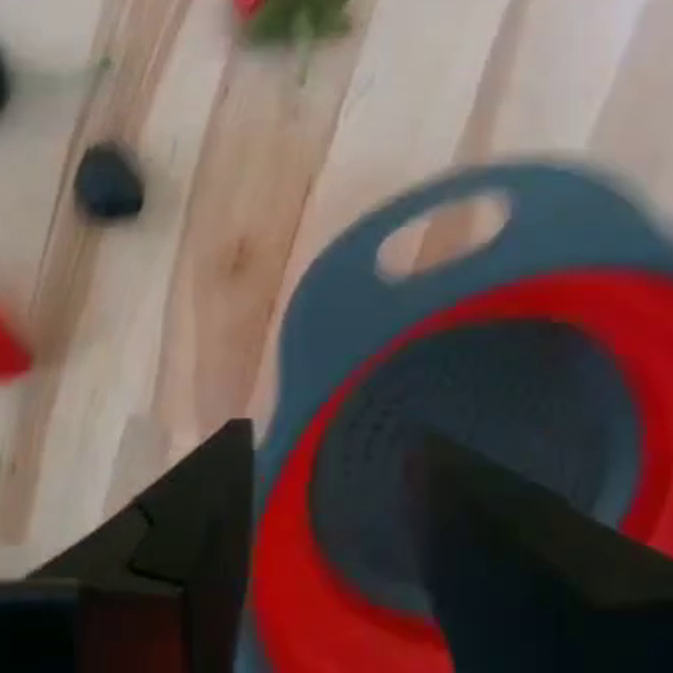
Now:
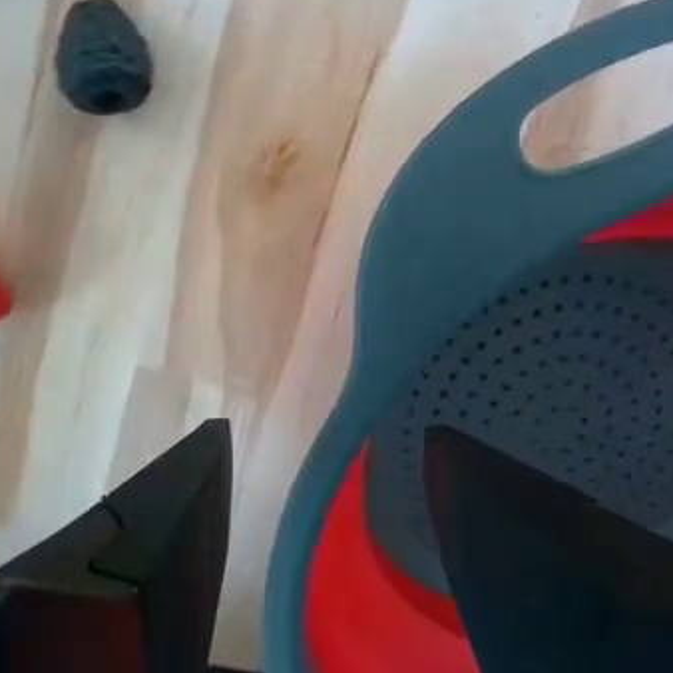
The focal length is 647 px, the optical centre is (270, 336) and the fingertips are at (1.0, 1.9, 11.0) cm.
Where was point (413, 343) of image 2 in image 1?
[319, 387]
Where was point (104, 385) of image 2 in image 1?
[101, 431]
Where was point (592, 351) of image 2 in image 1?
[470, 402]
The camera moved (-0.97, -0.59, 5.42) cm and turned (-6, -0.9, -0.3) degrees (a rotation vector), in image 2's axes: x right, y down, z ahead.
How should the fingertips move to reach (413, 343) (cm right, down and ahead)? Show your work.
Match in image 1: (319, 387)
Lens distortion: small
Without the rotation = (319, 387) rotated by (6, 0.9, 0.3) degrees = (329, 319)
Shift in x = 329 − 413 = -84 px
Pixels from centre = 329 − 270 = 59 px
Depth = (focal length × move right − pixels from centre × move ahead) / shift = (647 × (-0.97) − 59 × 5.42) / (-84) = (-627.59 − 319.78) / (-84) = -947.37 / (-84) = 11.3 cm
Right of the camera = (x − centre x) × depth / focal length = (413 − 270) × 11.3 / 647 = 2.5 cm
Down from the camera = (y − centre y) × depth / focal length = (343 − 336) × 11.3 / 647 = 0.1 cm
From the fingertips = (right, down, depth) − fingertips = (2.5, 0.1, 11.3) − (1.0, 1.9, 11.0) = (1.5, -1.8, 0.3) cm
Would the fingertips close on that exact spot? maybe
